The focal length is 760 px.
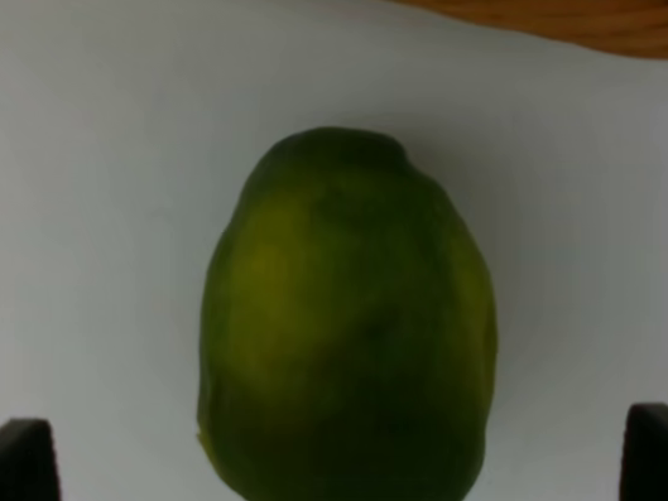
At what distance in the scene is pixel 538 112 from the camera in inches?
7.43

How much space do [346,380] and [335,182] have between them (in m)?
0.037

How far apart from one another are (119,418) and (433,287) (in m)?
0.095

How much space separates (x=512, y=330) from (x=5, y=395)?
127 mm

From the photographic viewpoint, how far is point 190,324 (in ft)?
0.622

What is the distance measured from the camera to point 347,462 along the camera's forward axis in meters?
0.136

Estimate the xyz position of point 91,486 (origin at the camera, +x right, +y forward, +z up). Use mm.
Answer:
(-61, 190, -59)

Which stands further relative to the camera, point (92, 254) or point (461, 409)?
point (92, 254)

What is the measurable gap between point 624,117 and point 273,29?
0.088m

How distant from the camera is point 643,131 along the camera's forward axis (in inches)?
7.43

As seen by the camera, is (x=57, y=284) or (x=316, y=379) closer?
(x=316, y=379)

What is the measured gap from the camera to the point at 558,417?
7.46 inches

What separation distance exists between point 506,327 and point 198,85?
9.7 cm

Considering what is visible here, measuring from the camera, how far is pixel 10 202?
18.9 centimetres

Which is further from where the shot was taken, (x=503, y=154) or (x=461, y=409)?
(x=503, y=154)

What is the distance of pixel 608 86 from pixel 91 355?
0.143 meters

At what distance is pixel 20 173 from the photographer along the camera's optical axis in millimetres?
189

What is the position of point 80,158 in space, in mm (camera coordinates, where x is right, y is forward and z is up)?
(-63, 189, 23)

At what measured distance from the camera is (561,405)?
190mm

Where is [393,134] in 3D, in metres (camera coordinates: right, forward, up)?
(0.015, 0.189, 0.029)

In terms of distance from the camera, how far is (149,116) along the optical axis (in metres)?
0.189
